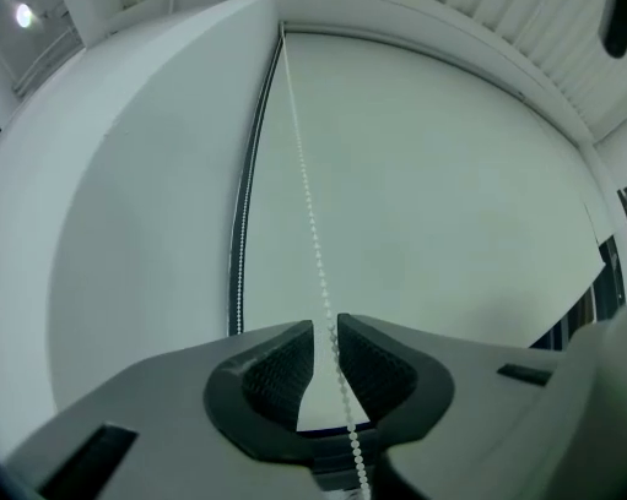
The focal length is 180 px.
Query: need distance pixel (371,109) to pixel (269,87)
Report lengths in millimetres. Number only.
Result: 259
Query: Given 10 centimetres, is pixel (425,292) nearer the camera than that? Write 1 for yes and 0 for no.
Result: 0
